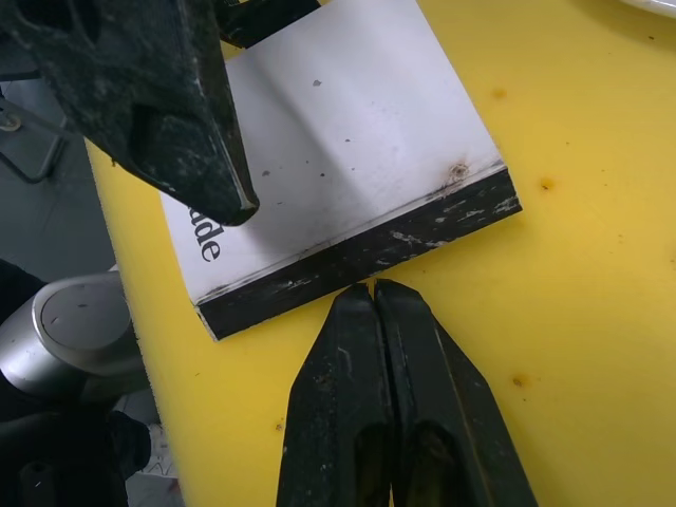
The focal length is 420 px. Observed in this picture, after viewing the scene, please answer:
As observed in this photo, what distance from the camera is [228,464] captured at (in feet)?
0.33

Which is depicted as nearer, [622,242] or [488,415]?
[488,415]

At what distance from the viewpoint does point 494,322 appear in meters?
0.10

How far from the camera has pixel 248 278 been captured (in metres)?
0.10

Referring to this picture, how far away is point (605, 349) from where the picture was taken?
9.1cm

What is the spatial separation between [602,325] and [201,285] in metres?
0.10

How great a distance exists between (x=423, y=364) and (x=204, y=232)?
0.230 ft

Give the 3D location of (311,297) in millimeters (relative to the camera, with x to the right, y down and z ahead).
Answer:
(-6, 12, 105)

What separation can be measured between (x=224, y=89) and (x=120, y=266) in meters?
0.10

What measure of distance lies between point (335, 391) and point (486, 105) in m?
0.10

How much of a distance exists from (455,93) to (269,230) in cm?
5.7

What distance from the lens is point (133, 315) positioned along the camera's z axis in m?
0.13

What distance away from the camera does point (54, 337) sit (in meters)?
0.27

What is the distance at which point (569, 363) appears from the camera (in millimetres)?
91

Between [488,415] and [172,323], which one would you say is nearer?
[488,415]

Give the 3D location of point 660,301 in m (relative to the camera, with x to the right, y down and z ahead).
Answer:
(0.073, 0.012, 0.092)

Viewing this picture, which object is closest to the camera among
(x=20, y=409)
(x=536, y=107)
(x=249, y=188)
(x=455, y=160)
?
(x=249, y=188)

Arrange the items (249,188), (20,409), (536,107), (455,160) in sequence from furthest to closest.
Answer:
1. (20,409)
2. (536,107)
3. (455,160)
4. (249,188)

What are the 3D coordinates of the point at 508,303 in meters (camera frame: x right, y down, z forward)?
(0.041, 0.013, 0.098)

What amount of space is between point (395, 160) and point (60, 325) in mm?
279

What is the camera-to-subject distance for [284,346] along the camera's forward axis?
0.11m

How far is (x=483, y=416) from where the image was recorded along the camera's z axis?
2.43 inches
